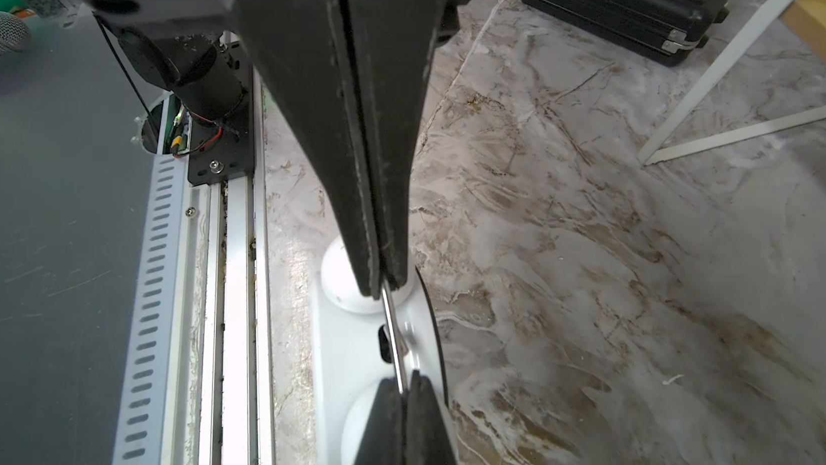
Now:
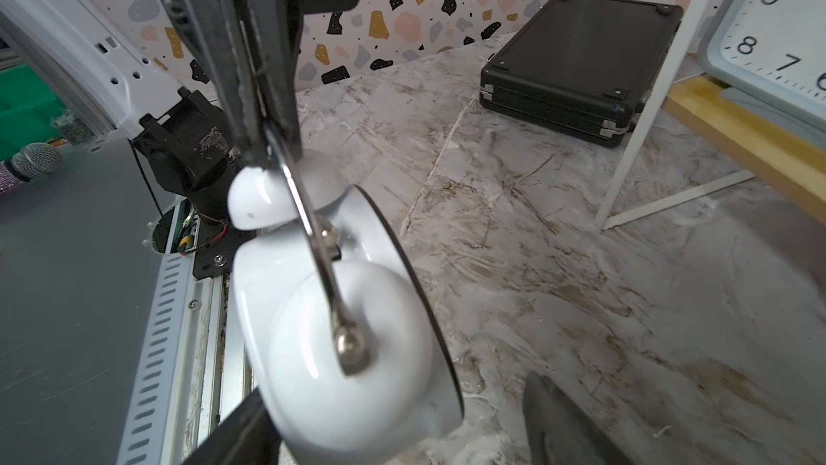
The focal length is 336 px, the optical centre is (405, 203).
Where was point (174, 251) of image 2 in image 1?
[166, 152]
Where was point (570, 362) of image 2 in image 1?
[588, 304]
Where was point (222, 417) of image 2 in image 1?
[227, 326]
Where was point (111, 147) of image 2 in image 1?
[83, 23]
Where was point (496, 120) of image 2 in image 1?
[536, 20]
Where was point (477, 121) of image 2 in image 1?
[514, 19]
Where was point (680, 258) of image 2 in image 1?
[727, 204]
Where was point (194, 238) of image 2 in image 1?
[187, 138]
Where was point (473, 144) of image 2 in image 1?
[506, 49]
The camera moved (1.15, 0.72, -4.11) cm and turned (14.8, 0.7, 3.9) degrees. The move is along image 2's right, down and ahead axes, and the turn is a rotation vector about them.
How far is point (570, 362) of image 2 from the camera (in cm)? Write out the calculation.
In image 1: (588, 304)
Lens distortion: small, but non-square pixels can throw off triangulation
Estimated depth ≈ 29.7 cm
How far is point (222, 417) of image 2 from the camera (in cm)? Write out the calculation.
In image 1: (227, 326)
Lens distortion: small, but non-square pixels can throw off triangulation
Estimated depth ≈ 30.3 cm
